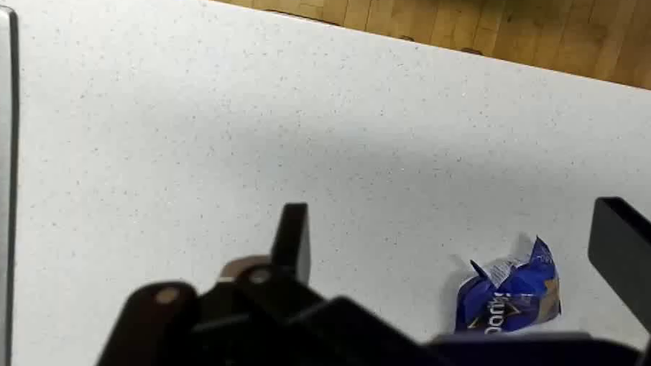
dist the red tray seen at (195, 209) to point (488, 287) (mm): no red tray in this image
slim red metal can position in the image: no slim red metal can visible
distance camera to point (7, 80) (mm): 513
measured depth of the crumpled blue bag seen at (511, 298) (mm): 537
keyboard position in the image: not visible
